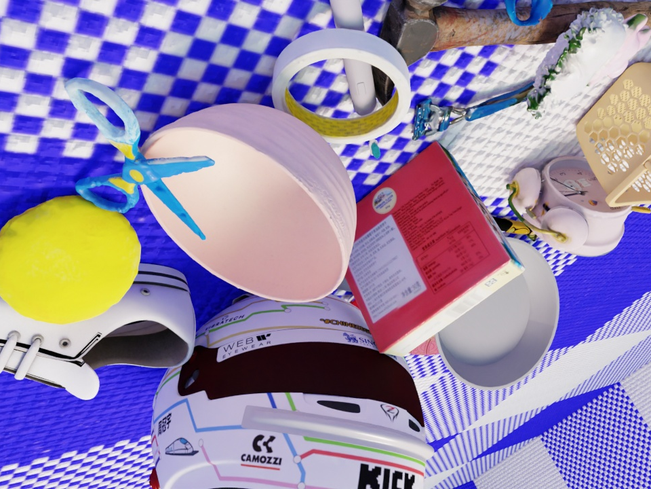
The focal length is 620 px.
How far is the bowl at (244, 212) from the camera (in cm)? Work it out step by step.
Opposite edges: (146, 203), (355, 203)
Physical span ≈ 14.5 cm
Span in pixels = 355 - 146 = 209 px
Depth = focal length × physical span / span in pixels = 620 × 14.5 / 209 = 43.0 cm
